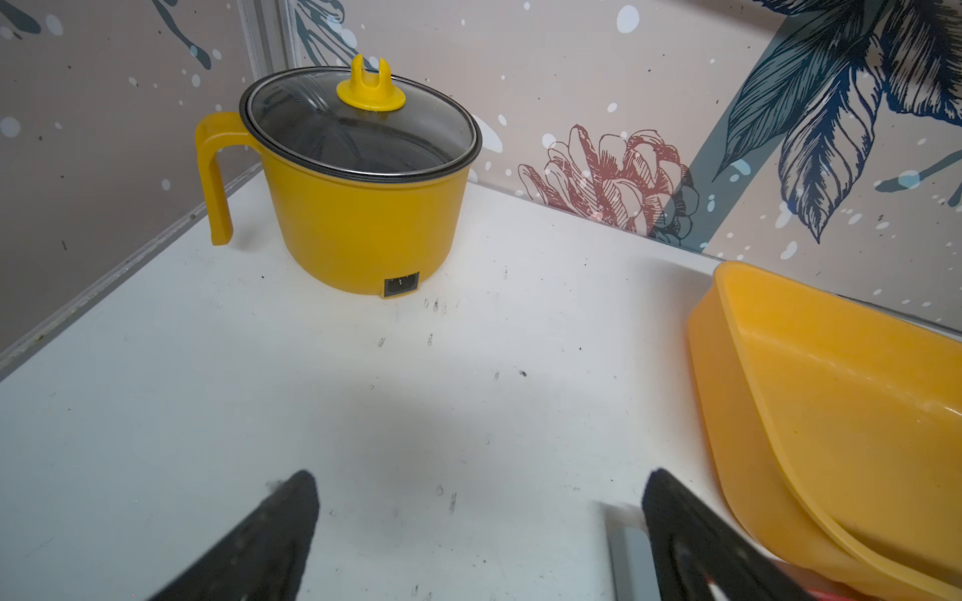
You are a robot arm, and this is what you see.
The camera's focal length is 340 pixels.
fingertip plane to the yellow pot at column 366, row 172 (cm) = 16
hand lateral shift for the yellow pot at column 366, row 172 (cm) = left 7
wrist frame vert delta from the gripper's centerline to the yellow pot at column 366, row 172 (cm) = up 6
